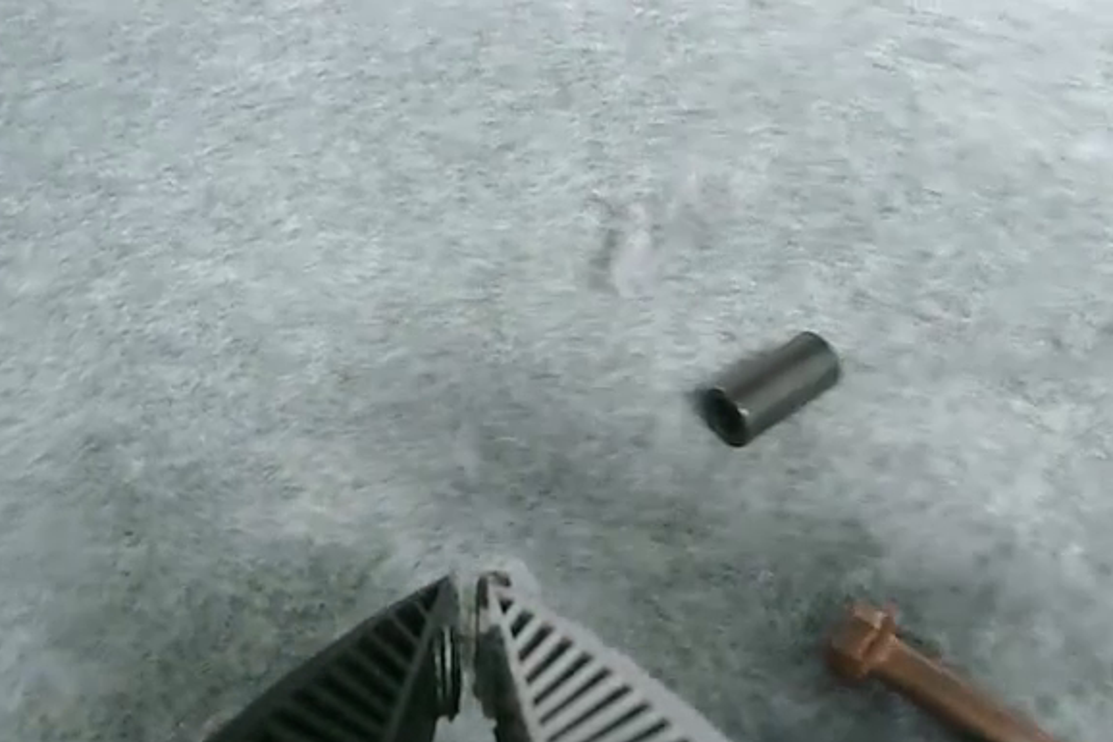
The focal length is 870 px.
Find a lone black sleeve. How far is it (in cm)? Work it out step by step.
Position in the image: (771, 384)
Endpoints: (707, 425), (829, 344)
Span in the image = √((829 − 707)² + (425 − 344)²) = 146 px
Real span ≈ 3.8 cm
Depth = focal length × real span ÷ span in the image = 870 × 3.8 ÷ 146 = 22.6 cm
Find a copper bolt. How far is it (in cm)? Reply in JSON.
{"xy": [963, 704], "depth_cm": 17.9}
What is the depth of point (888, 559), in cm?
20.9
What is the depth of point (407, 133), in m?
0.336
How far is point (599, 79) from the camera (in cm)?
34.6
